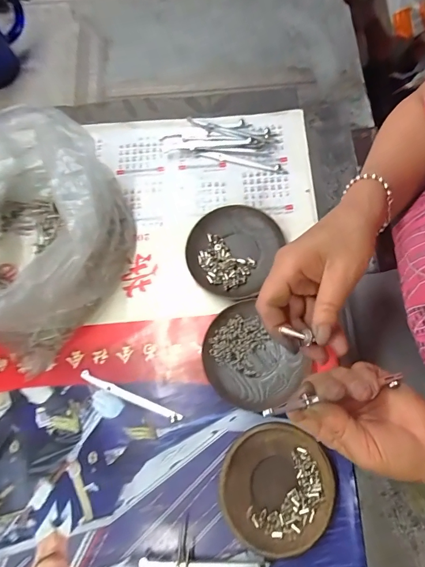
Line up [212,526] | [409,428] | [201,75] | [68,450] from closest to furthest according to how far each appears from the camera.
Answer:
[409,428], [212,526], [68,450], [201,75]

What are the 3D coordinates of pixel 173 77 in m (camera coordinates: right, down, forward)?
(-0.048, -0.297, 0.533)

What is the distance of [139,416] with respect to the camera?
40.1 cm

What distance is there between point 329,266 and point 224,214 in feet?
0.695

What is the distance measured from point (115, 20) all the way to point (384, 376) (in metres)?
0.632

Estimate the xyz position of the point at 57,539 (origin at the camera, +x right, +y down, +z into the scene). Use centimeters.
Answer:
(-14.3, 24.9, 37.7)

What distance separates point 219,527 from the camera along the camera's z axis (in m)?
0.355

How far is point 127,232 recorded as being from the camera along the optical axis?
18.10 inches

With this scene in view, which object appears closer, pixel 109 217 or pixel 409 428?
pixel 409 428

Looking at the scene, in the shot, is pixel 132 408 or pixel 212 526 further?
pixel 132 408

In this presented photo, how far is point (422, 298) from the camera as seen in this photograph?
0.284 metres

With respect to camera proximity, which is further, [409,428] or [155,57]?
[155,57]

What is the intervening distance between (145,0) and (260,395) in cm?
61.7

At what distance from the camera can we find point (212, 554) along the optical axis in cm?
35.0

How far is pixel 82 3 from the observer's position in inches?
23.72

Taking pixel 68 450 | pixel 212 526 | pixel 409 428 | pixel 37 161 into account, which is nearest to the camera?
pixel 409 428

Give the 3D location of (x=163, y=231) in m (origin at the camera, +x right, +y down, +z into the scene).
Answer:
(-0.054, -0.065, 0.464)

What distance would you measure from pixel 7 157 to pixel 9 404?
273mm

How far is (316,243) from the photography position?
0.262 meters

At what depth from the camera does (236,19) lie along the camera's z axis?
1.820 feet

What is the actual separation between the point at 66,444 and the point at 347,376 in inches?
12.11

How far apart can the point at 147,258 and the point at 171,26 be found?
1.239 feet

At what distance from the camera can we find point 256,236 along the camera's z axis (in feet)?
1.400
